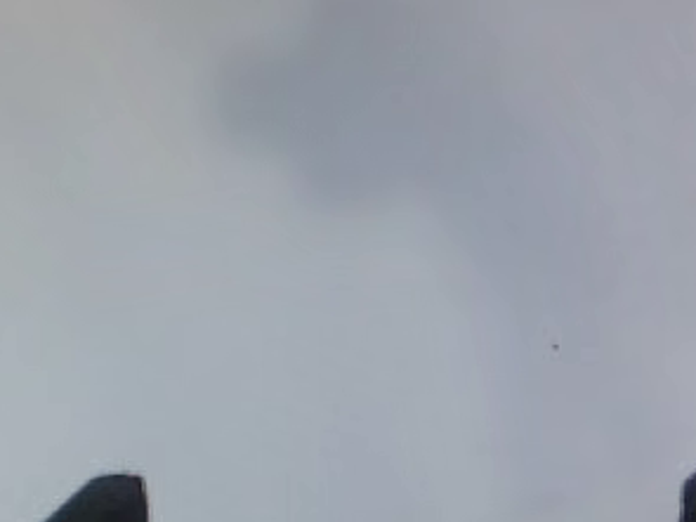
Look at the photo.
### Are the camera and the surface at (449, 315) more than 200 mm apart?
Yes.

### Could you estimate how far the surface at (81, 433) is from the camera? Tell me briefly.
About 320 mm from the camera.

### Distance of the surface at (574, 235) from the lens? Tell me briefly.
Close to 349 mm.

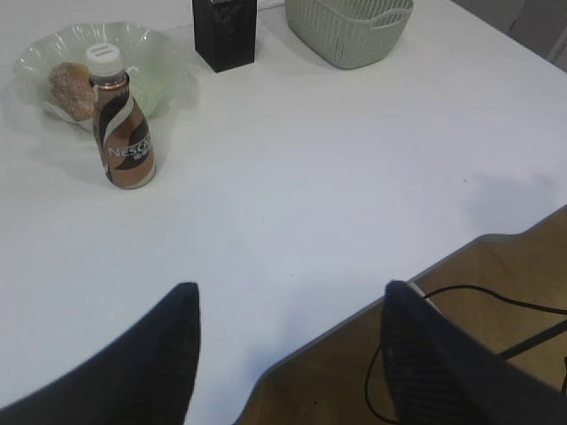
### Are the camera and the surface at (244, 100) more than 280 mm apart?
Yes.

### Could you estimate how far the surface at (71, 160) is from the camera? Tell me briefly.
About 534 mm from the camera.

### Distance of the surface at (298, 79) from the lens? Tell me briefly.
Close to 694 mm.

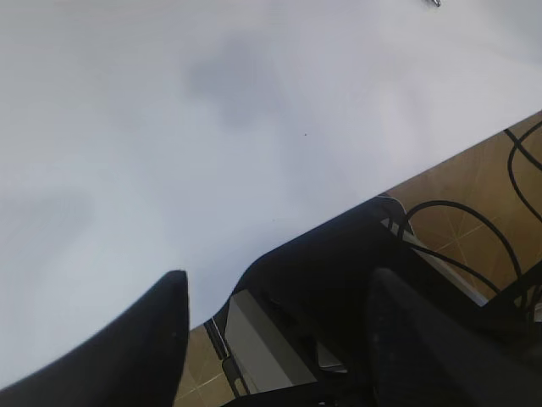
### Are the camera and the surface at (433, 184) more than 1800 mm apart?
No.

### Could you estimate how far the surface at (240, 96) is from the camera? Tell me briefly.
About 315 mm from the camera.

### Distance of the surface at (2, 123) from the lens? Tell me briefly.
Close to 278 mm.

